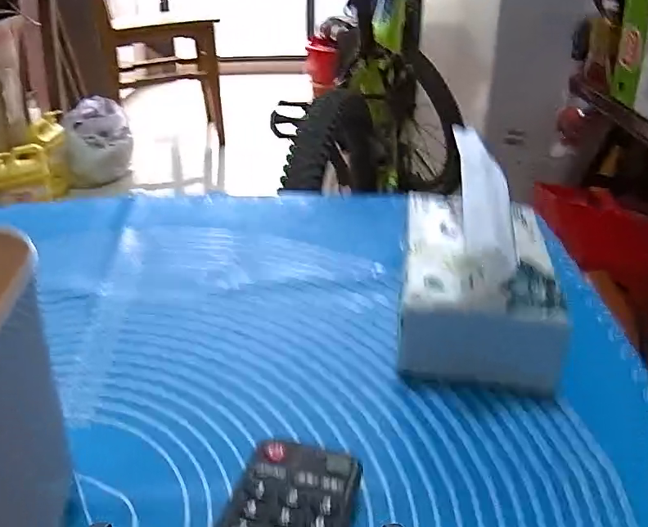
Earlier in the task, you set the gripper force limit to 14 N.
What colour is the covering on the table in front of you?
Blue
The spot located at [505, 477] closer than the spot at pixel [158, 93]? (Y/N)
Y
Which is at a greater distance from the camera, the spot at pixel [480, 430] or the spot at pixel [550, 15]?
the spot at pixel [550, 15]
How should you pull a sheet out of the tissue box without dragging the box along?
Pinch the sheet and pull gently upwards
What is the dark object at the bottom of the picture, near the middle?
It is a remote control with a red button.
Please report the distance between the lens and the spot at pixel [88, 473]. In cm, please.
25.8 centimeters
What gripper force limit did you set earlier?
14 N
